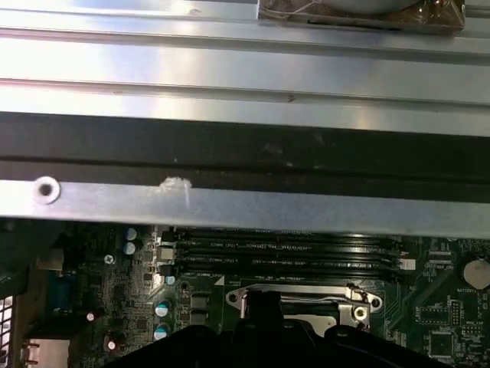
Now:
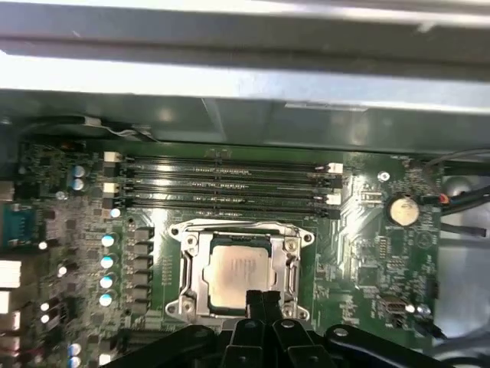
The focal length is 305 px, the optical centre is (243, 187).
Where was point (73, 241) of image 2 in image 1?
[120, 309]
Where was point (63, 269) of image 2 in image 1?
[112, 344]
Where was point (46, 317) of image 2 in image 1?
out of view
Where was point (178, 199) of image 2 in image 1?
[236, 263]
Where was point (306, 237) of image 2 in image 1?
[374, 301]
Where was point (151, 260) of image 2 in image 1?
hidden
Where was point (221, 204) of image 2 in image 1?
[283, 267]
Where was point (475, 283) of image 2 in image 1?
out of view
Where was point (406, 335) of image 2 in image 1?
out of view
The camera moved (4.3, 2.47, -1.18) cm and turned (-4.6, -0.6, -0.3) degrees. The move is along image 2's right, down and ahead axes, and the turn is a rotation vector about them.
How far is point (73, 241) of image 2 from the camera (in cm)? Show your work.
Match in image 1: (120, 309)
Lens distortion: small
Corrected for the turn = (120, 309) rotated by (4.6, 0.6, 0.3) degrees = (127, 280)
Disparity in x = 127 - 73 = 54 px
Pixels from centre = 127 - 243 = -116 px
Depth = (focal length · move right - pixels from centre · move ahead) / disparity = (305 · 4.3 - (-116) · (-1.18)) / 54 = (1311.5 - 136.88) / 54 = 1174.62 / 54 = 21.8 cm
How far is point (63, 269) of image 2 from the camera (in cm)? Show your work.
Match in image 1: (112, 344)
Lens distortion: small
Corrected for the turn = (112, 344) rotated by (4.6, 0.6, 0.3) degrees = (120, 313)
Disparity in x = 120 - 63 = 57 px
Pixels from centre = 120 - 243 = -123 px
Depth = (focal length · move right - pixels from centre · move ahead) / disparity = (305 · 4.3 - (-123) · (-1.18)) / 57 = (1311.5 - 145.14) / 57 = 1166.36 / 57 = 20.5 cm
